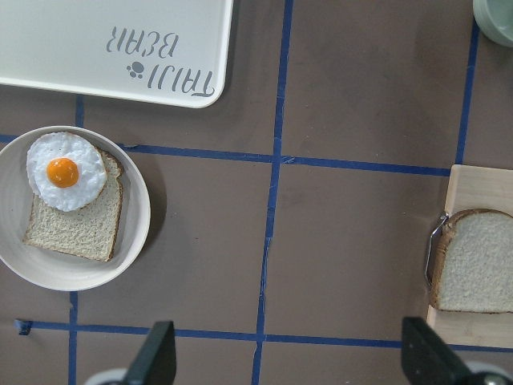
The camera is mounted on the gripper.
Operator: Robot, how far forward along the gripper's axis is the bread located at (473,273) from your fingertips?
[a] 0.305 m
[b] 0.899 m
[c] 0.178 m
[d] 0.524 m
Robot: a
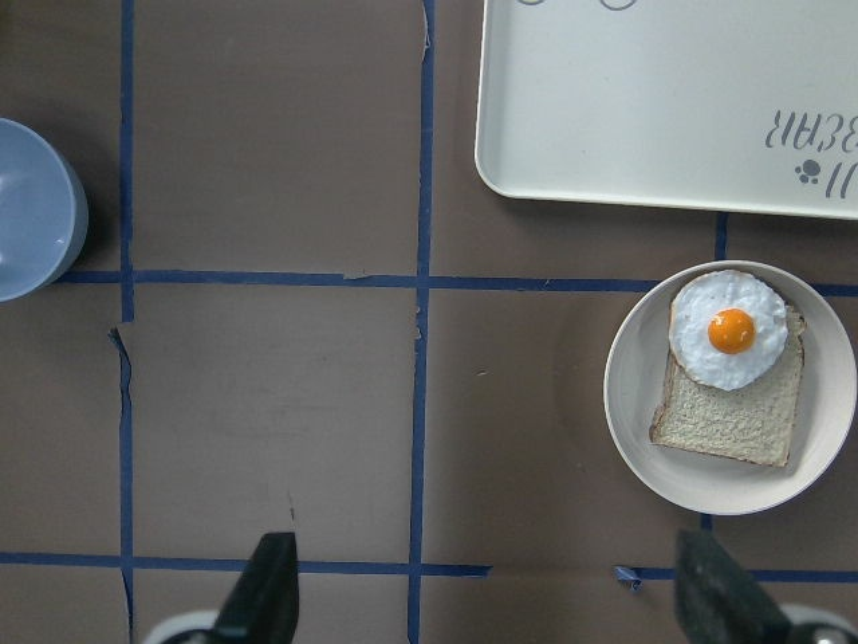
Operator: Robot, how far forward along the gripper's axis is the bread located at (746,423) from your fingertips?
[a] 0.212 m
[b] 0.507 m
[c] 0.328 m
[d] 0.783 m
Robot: c
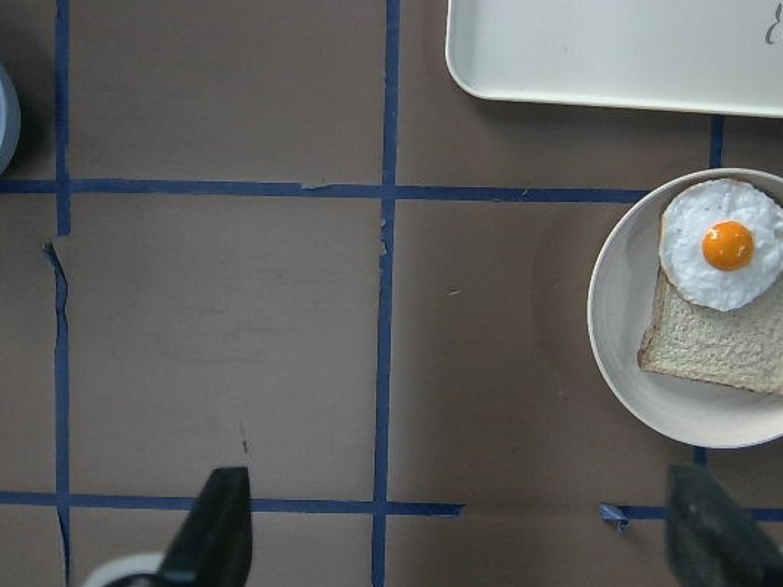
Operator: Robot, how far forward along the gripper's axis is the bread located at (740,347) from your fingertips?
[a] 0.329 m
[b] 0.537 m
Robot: a
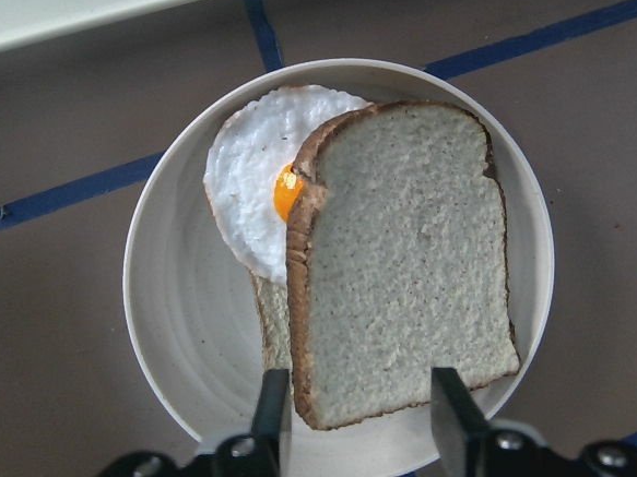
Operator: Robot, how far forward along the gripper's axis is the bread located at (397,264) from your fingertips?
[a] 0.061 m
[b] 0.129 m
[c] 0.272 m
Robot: a
